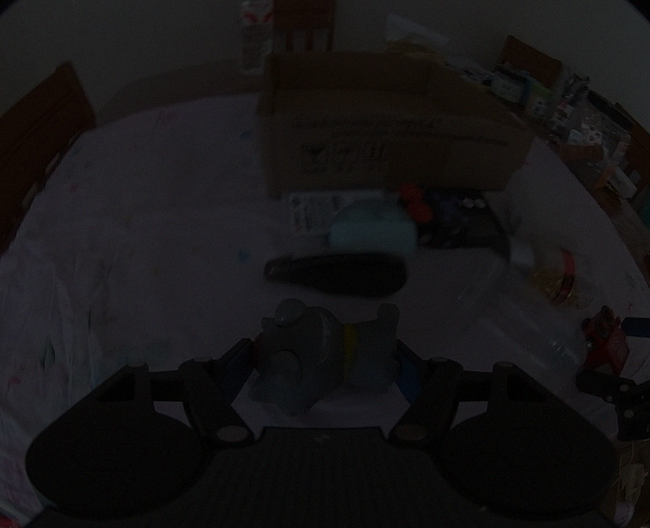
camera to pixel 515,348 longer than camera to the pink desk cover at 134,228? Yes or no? no
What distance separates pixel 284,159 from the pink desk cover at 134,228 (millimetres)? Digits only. 136
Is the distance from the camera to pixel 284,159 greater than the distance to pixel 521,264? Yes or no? yes
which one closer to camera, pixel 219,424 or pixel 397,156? pixel 219,424
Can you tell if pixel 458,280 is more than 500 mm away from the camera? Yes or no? no
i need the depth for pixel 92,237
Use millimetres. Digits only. 208
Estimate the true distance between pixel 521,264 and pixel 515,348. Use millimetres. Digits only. 57
